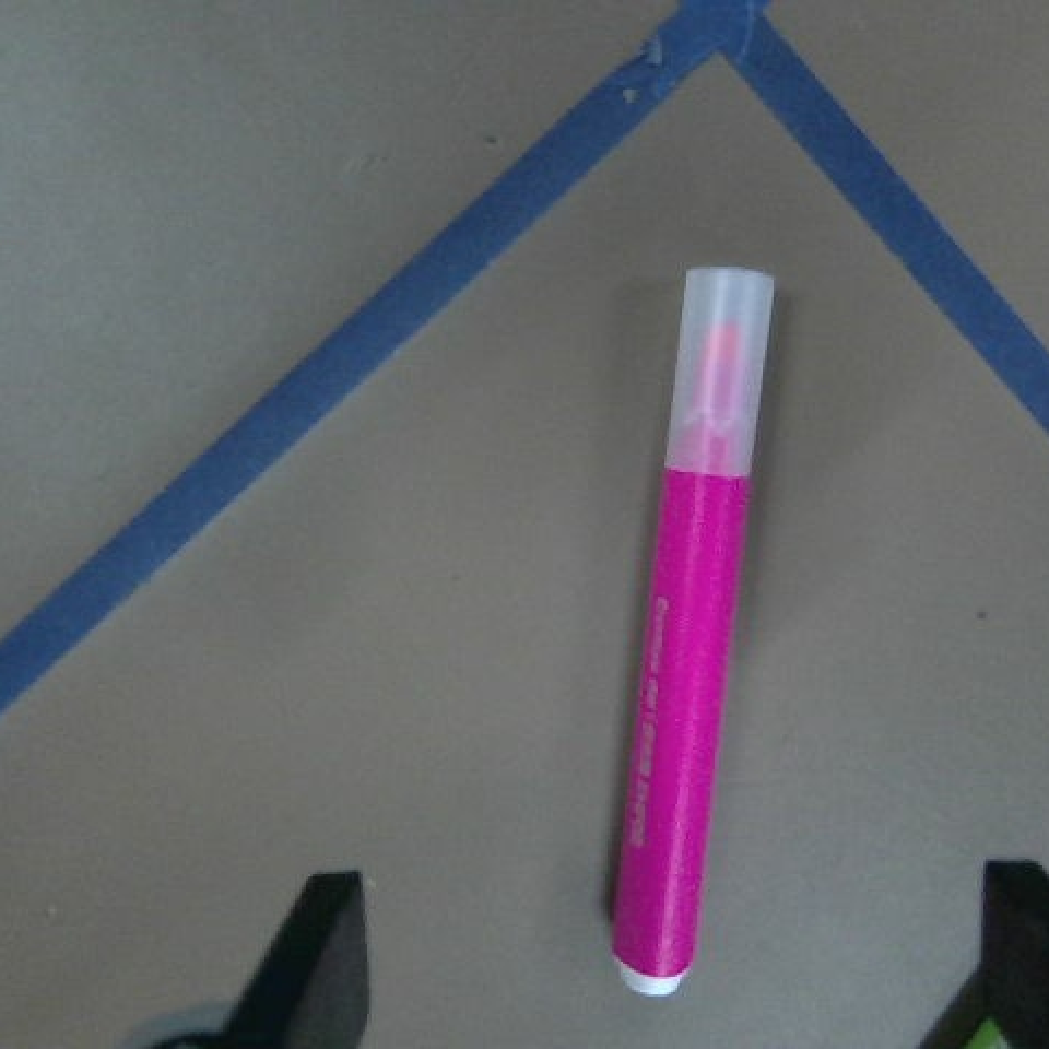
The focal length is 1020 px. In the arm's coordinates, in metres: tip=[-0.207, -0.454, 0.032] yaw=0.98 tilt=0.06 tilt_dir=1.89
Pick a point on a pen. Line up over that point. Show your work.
Pen: at (687, 746)
Going straight down, the gripper lands at: (651, 831)
Error right in the picture ≈ 0.007 m
Error up in the picture ≈ 0.015 m
Picture right, in the arm's axes = (cos(yaw), sin(yaw)) = (cos(0.98), sin(0.98)) = (0.557, 0.830)
Picture up, in the arm's axes = (-sin(yaw), cos(yaw)) = (-0.830, 0.557)
Move = error right × picture right + error up × picture up = 0.007 × (0.557, 0.830) + 0.015 × (-0.830, 0.557) = (-0.009, 0.014) m
Target = tip + move = (-0.207, -0.454) + (-0.009, 0.014) = (-0.216, -0.440) m
Length of the move = √((-0.009)² + 0.014²) = 0.017 m
Lined up to begin with (within 0.02 m)? 0.017 < 0.02, so yes
